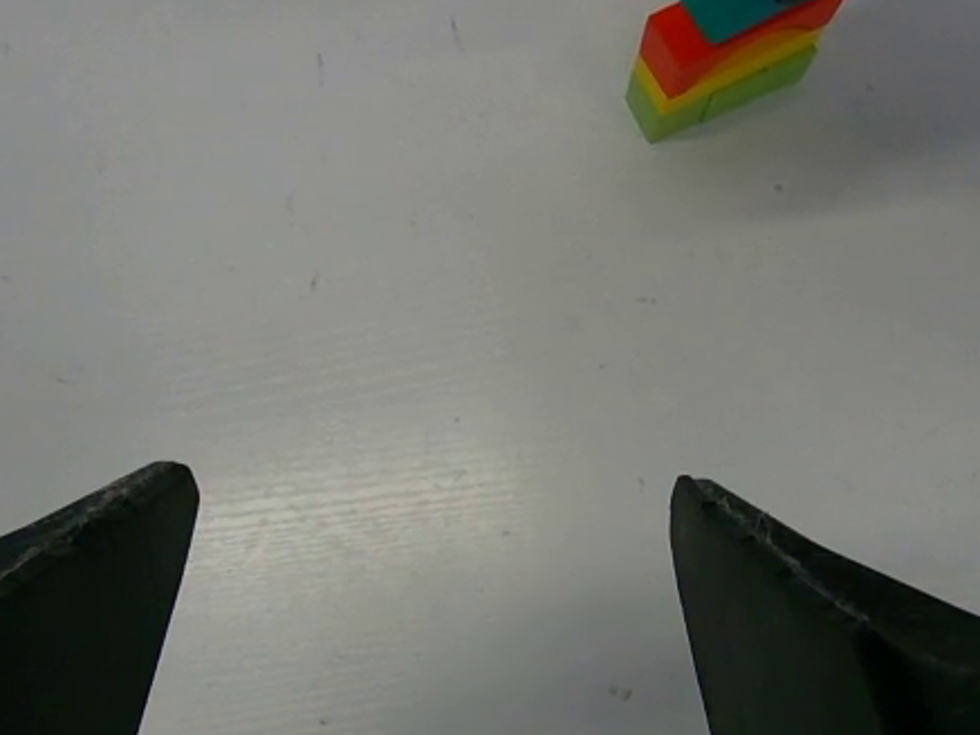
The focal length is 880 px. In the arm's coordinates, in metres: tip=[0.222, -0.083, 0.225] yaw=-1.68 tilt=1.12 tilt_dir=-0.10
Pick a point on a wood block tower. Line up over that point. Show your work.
Wood block tower: at (723, 48)
Spot straight below the gripper: (463, 554)
Offset right in the image ~ 0.100 m
Offset up in the image ~ 0.186 m
Image right, in the arm's axes = (cos(yaw), sin(yaw)) = (cos(-1.68), sin(-1.68)) = (-0.109, -0.994)
Image up, in the arm's axes = (-sin(yaw), cos(yaw)) = (0.994, -0.109)
Move = offset right * image right + offset up * image up = 0.100 * (-0.109, -0.994) + 0.186 * (0.994, -0.109) = (0.174, -0.120) m
Target = tip + move = (0.222, -0.083) + (0.174, -0.120) = (0.396, -0.203) m
Length of the move = sqrt(0.174**2 + (-0.120)**2) = 0.211 m
Lined up before moving (within 0.02 m)? 0.211 >= 0.02, so no
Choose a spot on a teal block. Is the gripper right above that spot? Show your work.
Teal block: at (727, 1)
Spot straight below the gripper: (463, 554)
Offset right in the image ~ 0.099 m
Offset up in the image ~ 0.197 m
Image right, in the arm's axes = (cos(yaw), sin(yaw)) = (cos(-1.68), sin(-1.68)) = (-0.109, -0.994)
Image up, in the arm's axes = (-sin(yaw), cos(yaw)) = (0.994, -0.109)
Move = offset right * image right + offset up * image up = 0.099 * (-0.109, -0.994) + 0.197 * (0.994, -0.109) = (0.185, -0.120) m
Target = tip + move = (0.222, -0.083) + (0.185, -0.120) = (0.407, -0.203) m
Length of the move = sqrt(0.185**2 + (-0.120)**2) = 0.221 m
Lined up (within 0.02 m)? 0.221 >= 0.02, so no
